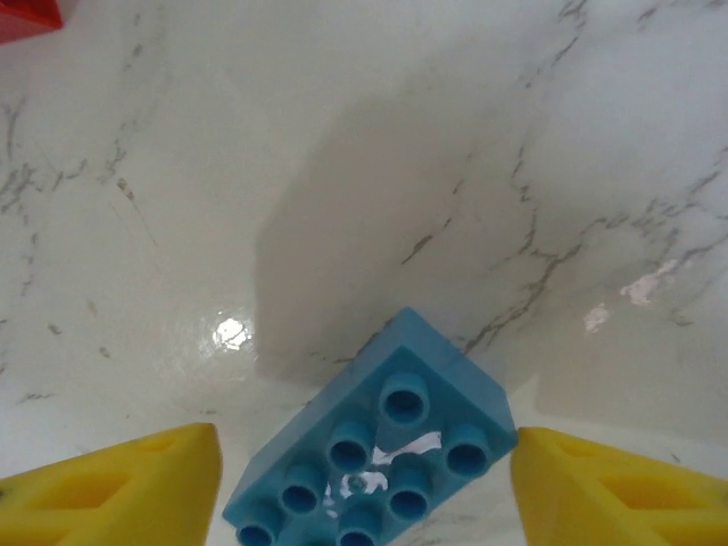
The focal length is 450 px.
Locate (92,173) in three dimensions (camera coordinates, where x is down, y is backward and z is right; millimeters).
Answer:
(-24, -102, -63)

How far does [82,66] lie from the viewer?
95mm

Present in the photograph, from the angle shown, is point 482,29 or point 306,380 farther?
point 306,380

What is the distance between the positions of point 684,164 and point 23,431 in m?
0.180

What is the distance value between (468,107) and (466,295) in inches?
1.54

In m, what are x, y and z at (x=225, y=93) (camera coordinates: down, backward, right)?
(-0.038, -0.093, -0.029)

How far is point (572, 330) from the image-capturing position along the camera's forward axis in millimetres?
98

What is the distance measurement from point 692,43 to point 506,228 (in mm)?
45

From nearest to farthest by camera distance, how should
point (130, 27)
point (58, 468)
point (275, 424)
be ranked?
point (58, 468) → point (130, 27) → point (275, 424)

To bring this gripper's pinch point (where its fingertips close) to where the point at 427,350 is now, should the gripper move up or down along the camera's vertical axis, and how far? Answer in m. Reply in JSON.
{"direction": "up", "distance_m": 0.021}

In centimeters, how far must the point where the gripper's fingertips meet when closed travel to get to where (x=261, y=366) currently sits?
3.5

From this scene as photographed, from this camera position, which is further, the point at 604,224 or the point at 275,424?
the point at 275,424

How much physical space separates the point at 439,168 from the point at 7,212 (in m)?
0.104

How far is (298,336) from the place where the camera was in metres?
0.108

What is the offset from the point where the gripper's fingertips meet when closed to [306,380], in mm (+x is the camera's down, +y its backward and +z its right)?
(-10, -18, -15)

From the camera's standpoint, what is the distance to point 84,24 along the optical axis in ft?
0.304

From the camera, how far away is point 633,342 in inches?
3.83

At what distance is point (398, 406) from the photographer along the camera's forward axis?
3.35 inches

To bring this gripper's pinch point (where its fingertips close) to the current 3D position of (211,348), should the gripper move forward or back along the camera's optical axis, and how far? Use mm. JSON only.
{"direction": "forward", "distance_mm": 19}

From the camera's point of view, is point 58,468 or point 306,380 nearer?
point 58,468

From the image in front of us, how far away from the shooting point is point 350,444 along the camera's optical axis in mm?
91

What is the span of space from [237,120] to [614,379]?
101 millimetres

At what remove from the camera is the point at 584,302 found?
3.78 inches

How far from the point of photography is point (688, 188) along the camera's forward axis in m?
0.086

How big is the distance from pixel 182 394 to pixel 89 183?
0.187ft

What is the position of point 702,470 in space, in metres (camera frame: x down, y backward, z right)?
(0.045, -0.104, 0.079)

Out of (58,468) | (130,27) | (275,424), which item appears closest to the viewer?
(58,468)
